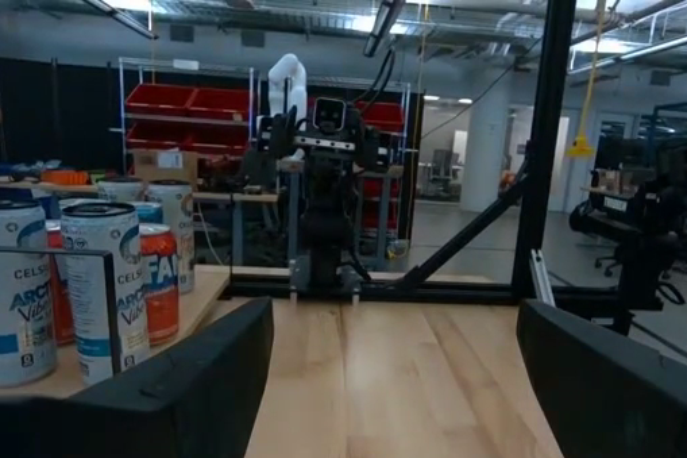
Question: How deep is the white can at pixel (6, 278) relative to the fingertips, in the gripper's pointing direction in cm? Digits only.
Answer: 22.2

Question: Tell me the sideways distance I'd have to cover to line up with the white can at pixel (6, 278). (in cm)
Answer: 30.3 to the left

